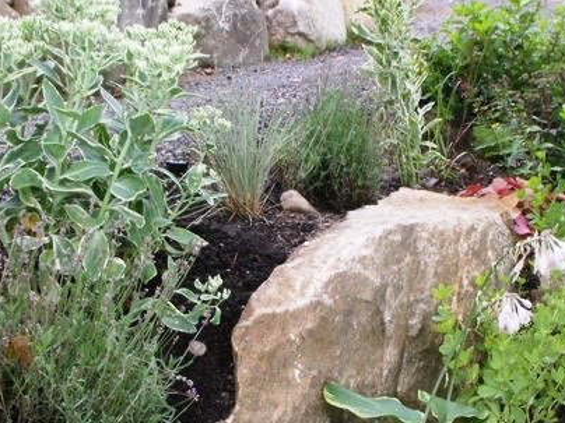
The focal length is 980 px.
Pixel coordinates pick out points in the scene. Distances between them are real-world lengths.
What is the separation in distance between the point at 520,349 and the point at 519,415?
185mm

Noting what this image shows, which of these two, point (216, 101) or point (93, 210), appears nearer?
point (93, 210)

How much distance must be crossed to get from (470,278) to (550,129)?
166cm

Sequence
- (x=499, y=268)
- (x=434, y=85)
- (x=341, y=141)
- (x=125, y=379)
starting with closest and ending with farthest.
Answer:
(x=125, y=379) < (x=499, y=268) < (x=341, y=141) < (x=434, y=85)

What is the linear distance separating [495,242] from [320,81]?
1909 millimetres

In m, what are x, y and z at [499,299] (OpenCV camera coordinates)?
(0.62, 0.25, 2.74)

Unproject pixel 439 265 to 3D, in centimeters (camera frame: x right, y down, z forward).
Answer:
(52, 18, 322)

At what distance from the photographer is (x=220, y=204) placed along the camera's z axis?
3.79 meters

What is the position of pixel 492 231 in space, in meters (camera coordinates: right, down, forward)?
(0.74, 0.07, 3.40)

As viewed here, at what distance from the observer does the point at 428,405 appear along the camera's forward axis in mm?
2667

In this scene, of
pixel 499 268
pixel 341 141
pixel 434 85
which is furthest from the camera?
pixel 434 85

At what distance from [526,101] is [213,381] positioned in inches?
99.1

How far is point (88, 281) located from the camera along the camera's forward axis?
272cm

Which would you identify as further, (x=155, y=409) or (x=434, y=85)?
(x=434, y=85)

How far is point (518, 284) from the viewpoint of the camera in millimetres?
3299

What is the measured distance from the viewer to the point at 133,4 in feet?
21.9

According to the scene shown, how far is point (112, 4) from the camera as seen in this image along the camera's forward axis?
10.2 ft

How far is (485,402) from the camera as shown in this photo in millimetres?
2809

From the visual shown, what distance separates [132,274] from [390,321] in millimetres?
835

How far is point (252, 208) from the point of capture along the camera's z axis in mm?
3757

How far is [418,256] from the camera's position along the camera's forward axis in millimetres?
3204

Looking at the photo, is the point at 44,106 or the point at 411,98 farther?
the point at 411,98

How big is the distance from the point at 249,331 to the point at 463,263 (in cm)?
79
